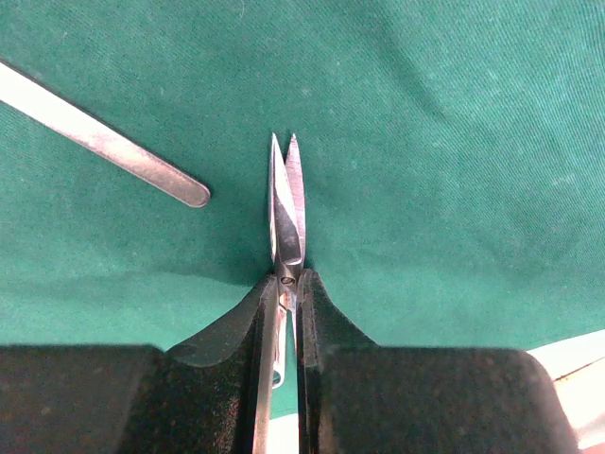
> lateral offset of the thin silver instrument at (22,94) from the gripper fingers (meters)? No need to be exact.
Left: 0.06 m
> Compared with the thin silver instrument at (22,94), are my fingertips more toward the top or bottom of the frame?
Bottom
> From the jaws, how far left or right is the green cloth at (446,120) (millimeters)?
Right: 48 mm
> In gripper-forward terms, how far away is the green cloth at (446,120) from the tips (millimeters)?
12 mm
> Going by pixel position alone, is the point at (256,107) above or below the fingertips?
Above
